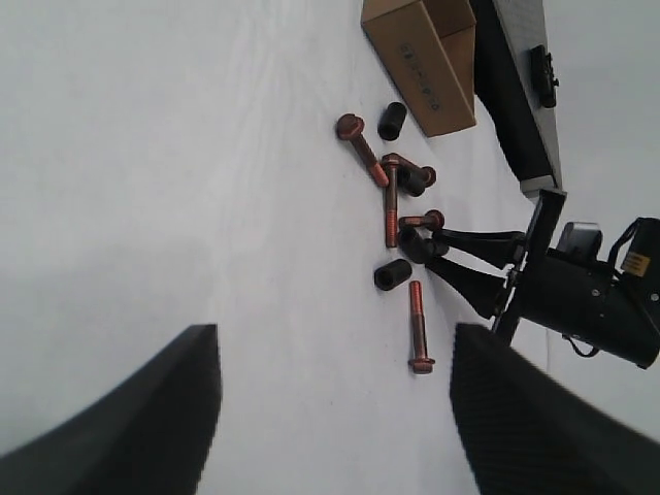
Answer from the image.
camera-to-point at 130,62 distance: 20.8 cm.
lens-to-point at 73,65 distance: 18.5 cm.
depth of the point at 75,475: 6.2 cm.
